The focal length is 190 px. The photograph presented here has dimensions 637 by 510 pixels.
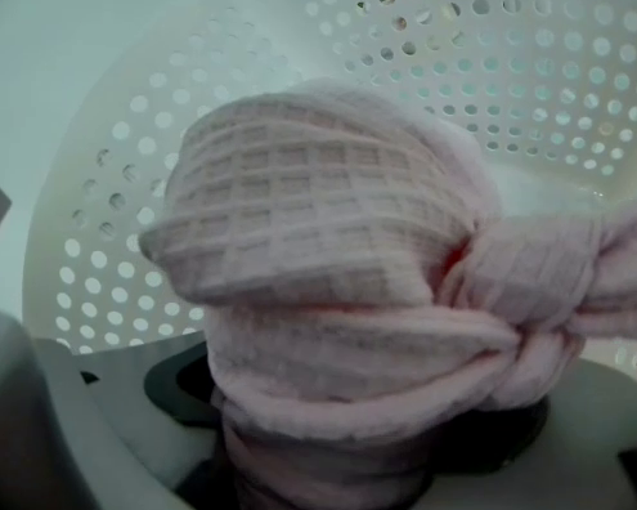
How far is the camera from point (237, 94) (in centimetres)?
31.0

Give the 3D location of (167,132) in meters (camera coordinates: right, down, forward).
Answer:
(-0.286, -0.217, 0.270)

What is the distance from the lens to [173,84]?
0.768ft

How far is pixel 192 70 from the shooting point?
9.35 inches

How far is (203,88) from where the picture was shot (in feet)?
0.89

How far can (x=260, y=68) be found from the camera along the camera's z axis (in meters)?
0.30

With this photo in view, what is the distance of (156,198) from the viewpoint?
30.1 centimetres

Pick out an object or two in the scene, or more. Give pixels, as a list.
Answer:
- white perforated basket [534, 41]
- pink waffle-knit cloth [330, 249]

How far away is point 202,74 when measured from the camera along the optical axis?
0.828 ft

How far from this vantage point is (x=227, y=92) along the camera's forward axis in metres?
0.30
